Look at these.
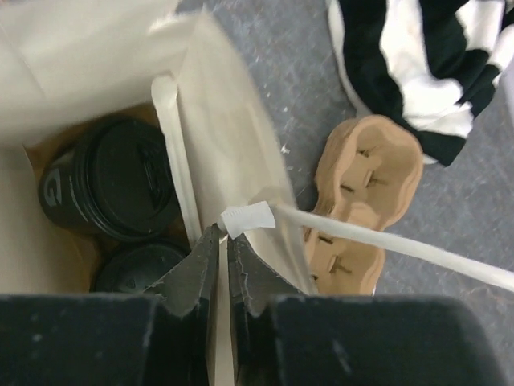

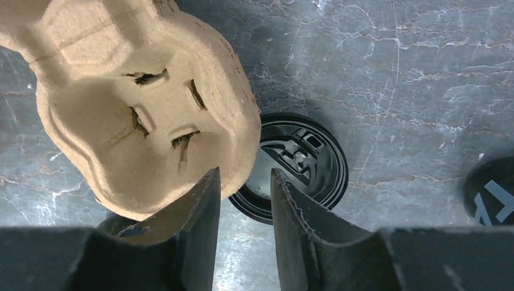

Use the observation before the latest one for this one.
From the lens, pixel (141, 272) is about 248 mm away.
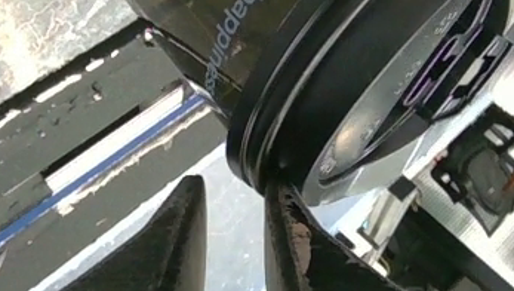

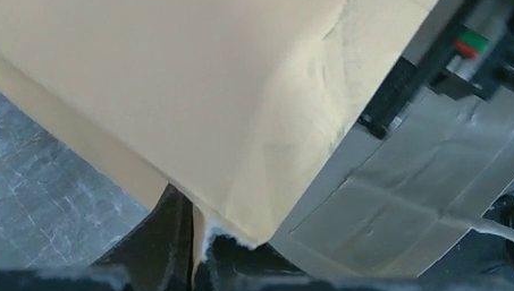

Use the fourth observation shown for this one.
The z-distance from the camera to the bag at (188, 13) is 102 mm.
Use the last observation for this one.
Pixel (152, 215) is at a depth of 104 mm.
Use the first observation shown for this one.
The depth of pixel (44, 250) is 244 mm.
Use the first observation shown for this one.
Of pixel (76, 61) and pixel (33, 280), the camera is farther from pixel (33, 280).
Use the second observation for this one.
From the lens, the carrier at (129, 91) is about 179 mm away.
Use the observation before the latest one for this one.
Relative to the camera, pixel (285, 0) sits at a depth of 121 mm.
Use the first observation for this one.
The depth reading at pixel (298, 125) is 414 mm.
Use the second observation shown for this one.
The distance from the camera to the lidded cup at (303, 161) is 226 mm.
